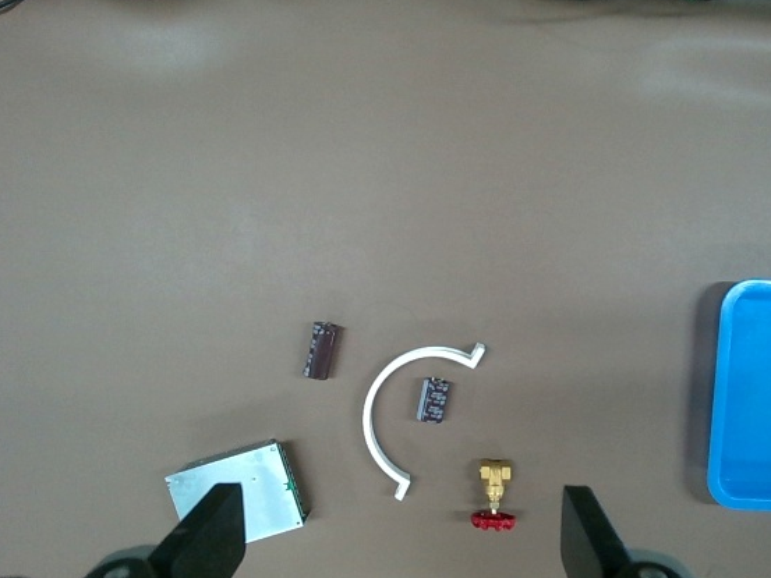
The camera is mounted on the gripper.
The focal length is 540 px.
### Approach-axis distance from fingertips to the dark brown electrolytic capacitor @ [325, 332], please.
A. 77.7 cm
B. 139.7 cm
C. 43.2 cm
C.

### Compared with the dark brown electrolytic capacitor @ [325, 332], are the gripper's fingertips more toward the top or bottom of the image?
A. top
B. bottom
B.

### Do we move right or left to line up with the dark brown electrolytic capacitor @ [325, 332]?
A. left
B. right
A.

